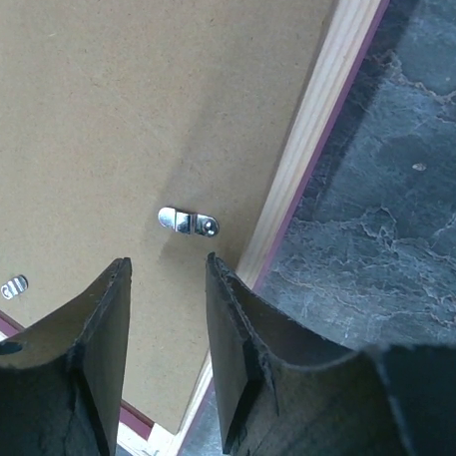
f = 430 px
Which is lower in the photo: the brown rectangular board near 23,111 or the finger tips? the finger tips
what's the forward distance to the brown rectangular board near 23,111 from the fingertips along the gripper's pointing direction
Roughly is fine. 7cm
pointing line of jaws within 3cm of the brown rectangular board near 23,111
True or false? false
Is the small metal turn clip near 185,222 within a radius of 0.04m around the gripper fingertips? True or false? true
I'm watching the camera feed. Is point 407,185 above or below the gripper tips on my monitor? above
